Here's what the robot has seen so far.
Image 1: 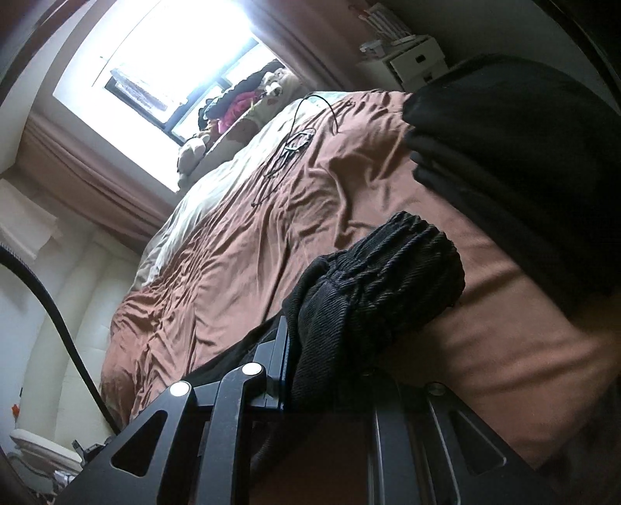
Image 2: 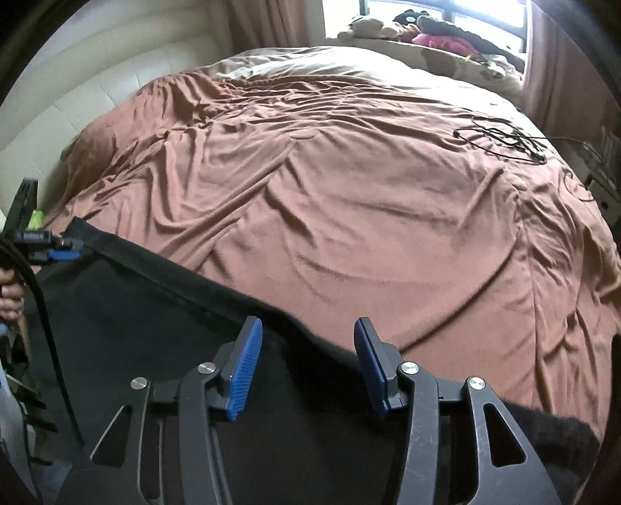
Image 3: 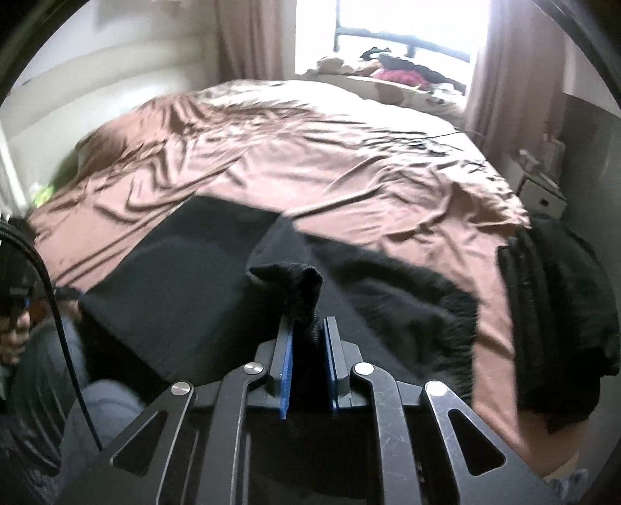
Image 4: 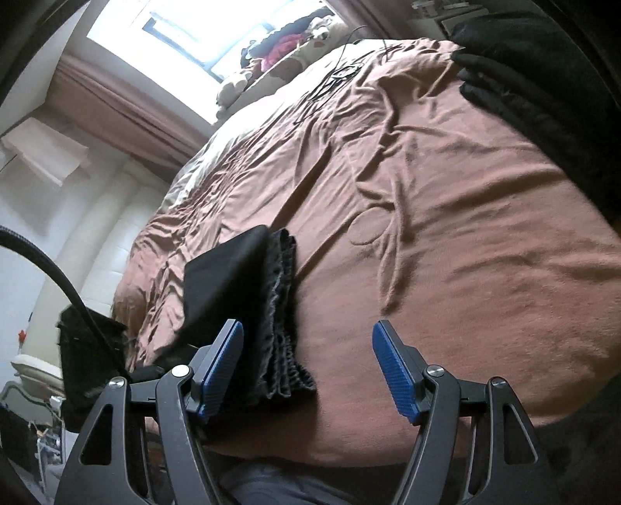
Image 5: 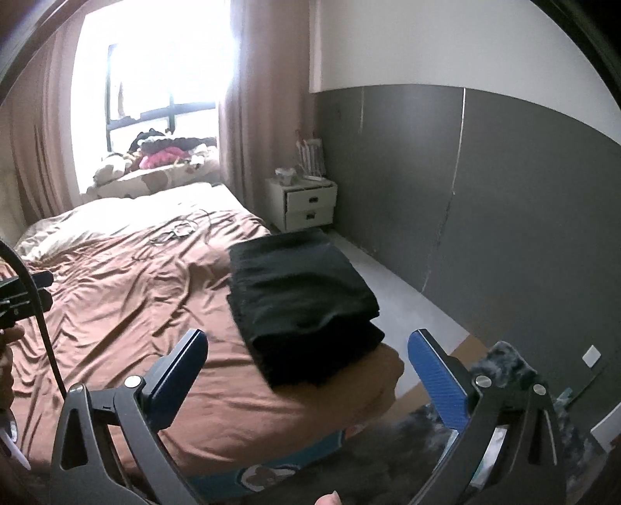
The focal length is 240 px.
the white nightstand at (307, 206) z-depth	184.2 cm
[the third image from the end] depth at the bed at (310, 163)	53.5 cm
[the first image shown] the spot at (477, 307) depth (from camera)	18.0 cm
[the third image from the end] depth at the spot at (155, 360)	16.7 cm
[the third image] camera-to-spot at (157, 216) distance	38.5 cm
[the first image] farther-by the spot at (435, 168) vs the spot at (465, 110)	9.0 cm
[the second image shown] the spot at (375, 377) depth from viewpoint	7.6 cm
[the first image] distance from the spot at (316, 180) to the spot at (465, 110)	33.7 cm
